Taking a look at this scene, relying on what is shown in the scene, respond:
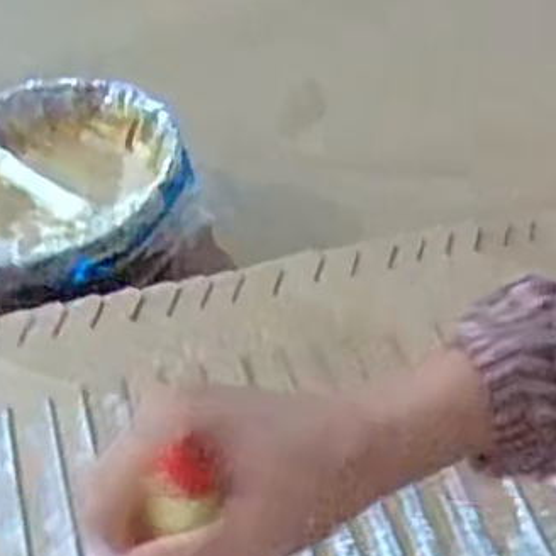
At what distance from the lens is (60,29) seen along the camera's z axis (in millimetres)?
1376

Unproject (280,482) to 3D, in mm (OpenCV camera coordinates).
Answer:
(1, 66, 336)

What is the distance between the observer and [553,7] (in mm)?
1003

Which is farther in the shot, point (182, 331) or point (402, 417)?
point (182, 331)

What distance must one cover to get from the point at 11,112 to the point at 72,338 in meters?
0.283

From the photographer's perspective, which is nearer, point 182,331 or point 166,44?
point 182,331

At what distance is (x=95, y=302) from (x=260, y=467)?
1.078 ft

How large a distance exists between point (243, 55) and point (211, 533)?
1008 millimetres

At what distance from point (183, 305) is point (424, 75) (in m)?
0.665

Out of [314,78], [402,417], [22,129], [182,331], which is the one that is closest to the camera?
[402,417]

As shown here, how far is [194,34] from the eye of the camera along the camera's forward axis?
1.305 meters

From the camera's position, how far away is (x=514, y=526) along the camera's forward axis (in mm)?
510

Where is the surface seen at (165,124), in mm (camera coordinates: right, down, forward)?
(-83, -112, 791)

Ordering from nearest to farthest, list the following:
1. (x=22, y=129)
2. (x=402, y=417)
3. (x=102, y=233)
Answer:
(x=402, y=417), (x=102, y=233), (x=22, y=129)

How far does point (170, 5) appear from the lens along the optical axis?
1300mm

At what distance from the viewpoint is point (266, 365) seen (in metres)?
0.580

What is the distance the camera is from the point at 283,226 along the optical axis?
84.5 centimetres

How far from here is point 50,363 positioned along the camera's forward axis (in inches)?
23.57

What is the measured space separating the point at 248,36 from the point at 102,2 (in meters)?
0.204

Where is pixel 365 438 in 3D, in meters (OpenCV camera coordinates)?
(0.029, 0.053, 0.348)

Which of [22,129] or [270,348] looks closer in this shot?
[270,348]

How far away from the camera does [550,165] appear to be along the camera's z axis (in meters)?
1.212

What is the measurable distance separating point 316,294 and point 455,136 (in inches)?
25.29
